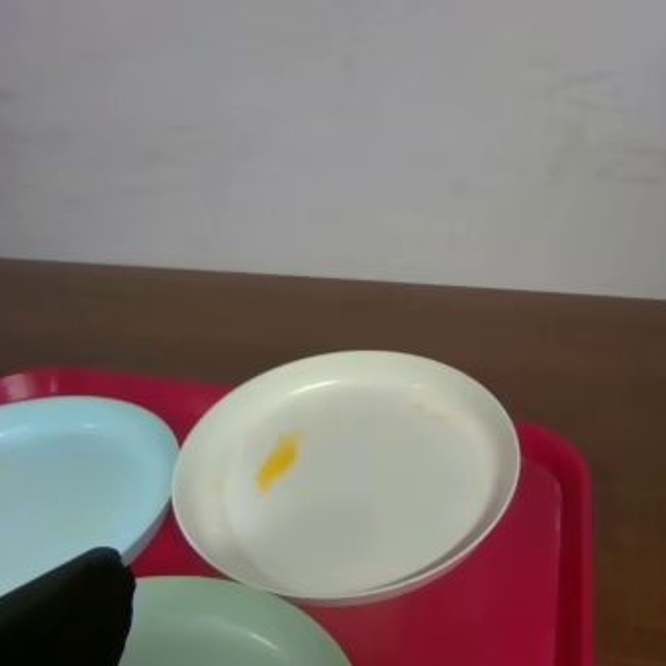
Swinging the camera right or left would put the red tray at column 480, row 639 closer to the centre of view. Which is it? Right
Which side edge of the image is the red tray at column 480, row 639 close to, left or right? Right
